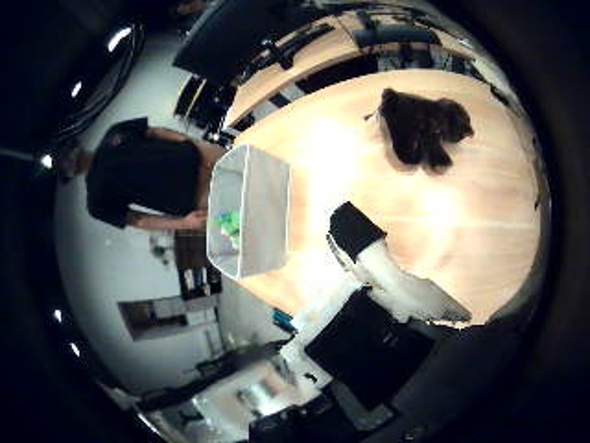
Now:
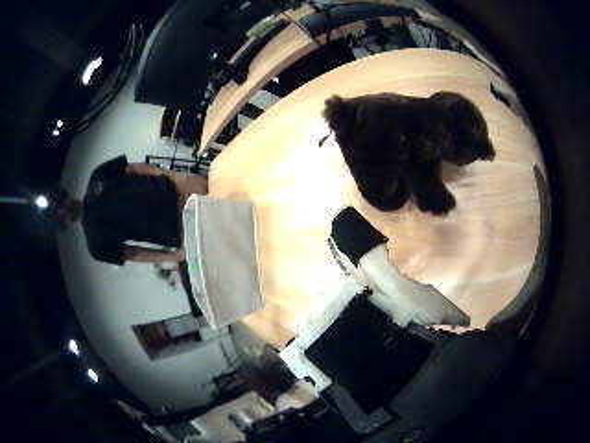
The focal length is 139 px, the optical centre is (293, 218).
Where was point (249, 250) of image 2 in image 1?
[283, 204]
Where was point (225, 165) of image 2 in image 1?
[257, 136]
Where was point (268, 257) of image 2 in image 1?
[300, 212]
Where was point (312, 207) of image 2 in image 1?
[351, 166]
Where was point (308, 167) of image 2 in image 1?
[349, 137]
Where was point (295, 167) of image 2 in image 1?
[338, 137]
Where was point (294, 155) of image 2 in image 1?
[336, 129]
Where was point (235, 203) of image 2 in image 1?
[277, 160]
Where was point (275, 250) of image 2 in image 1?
[310, 204]
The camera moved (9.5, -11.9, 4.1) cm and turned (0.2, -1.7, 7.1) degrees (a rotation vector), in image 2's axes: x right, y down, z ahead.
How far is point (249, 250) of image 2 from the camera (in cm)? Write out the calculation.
In image 1: (283, 204)
Lens distortion: small
Corrected for the turn = (283, 204) rotated by (-0.2, 1.7, -7.1) degrees = (286, 206)
Parallax in y = 206 - 250 = -44 px
Pixels from centre = 206 - 218 = -12 px
Depth = (focal length * move down - pixels from centre * move ahead) / parallax = (139 * (-11.9) - (-12) * 4.1) / (-44) = (-1654.1 - (-49.2)) / (-44) = -1604.9 / (-44) = 36.5 cm
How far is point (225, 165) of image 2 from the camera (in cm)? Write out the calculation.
In image 1: (257, 136)
Lens distortion: too large to triangulate
Depth by eye ≈ 51.9 cm
